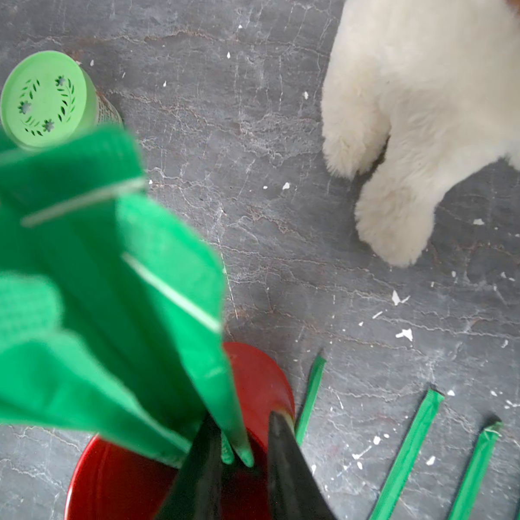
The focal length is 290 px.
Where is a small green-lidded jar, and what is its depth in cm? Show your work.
Pixel: (53, 105)
Endpoints: (0, 113), (93, 84)
Span in the image = √((93 - 0)² + (113 - 84)²) = 97 px
Actual span ≈ 7.1 cm
Distance from the camera = focal length · actual span / span in the image = 290 · 7.1 / 97 = 21.2 cm
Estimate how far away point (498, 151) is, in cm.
12.7
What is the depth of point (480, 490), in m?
0.195
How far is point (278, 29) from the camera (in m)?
0.234
